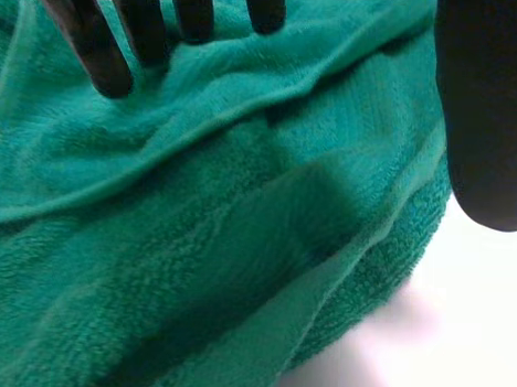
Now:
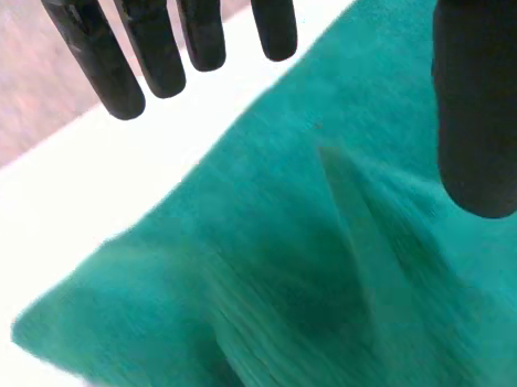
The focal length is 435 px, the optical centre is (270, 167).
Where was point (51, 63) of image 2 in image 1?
out of view
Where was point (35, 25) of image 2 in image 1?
out of view
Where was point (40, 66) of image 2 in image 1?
out of view
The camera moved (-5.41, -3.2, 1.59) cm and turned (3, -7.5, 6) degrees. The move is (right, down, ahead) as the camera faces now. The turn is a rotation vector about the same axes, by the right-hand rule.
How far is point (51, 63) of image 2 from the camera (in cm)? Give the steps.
Same point in image 1: out of view, so can't triangulate
Depth ≈ 62.7 cm
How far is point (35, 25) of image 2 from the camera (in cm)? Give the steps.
Same point in image 1: out of view, so can't triangulate
Depth ≈ 60.1 cm
